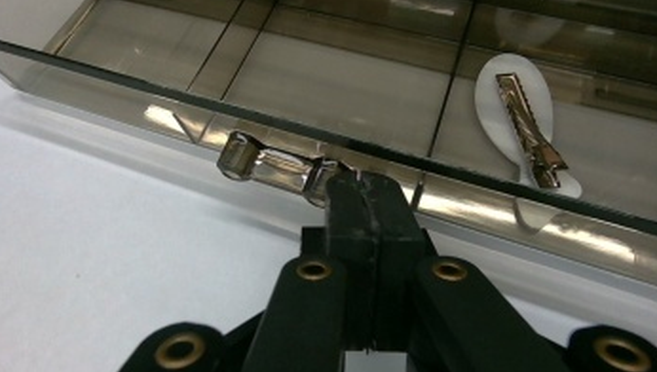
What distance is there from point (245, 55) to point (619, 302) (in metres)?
0.139

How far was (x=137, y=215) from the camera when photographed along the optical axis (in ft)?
0.418

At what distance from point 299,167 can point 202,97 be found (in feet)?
0.088

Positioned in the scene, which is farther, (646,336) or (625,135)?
(625,135)

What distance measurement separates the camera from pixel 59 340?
0.370 ft

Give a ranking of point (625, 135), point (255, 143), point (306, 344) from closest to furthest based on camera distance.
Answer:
point (306, 344)
point (255, 143)
point (625, 135)

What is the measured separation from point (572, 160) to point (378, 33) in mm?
78

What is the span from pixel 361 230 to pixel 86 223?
3.86 inches

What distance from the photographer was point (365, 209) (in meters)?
0.080

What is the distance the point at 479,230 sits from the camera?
4.02 inches

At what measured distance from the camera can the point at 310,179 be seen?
0.095 metres

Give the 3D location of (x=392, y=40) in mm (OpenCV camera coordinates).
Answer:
(23, -53, 148)

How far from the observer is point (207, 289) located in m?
0.116

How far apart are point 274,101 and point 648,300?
0.122 m

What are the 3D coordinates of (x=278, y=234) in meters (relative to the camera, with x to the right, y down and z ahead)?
(-0.015, 0.014, 0.121)

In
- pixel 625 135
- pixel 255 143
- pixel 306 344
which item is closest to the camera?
pixel 306 344

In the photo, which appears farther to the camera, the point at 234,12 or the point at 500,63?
the point at 234,12

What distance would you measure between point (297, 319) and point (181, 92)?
0.202 ft

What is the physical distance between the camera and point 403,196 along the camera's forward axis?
8.5 cm

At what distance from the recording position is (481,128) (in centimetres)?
13.1

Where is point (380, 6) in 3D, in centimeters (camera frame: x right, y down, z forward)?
(2.0, -6.8, 15.6)

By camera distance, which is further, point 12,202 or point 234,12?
point 234,12

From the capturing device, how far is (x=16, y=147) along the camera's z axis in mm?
142
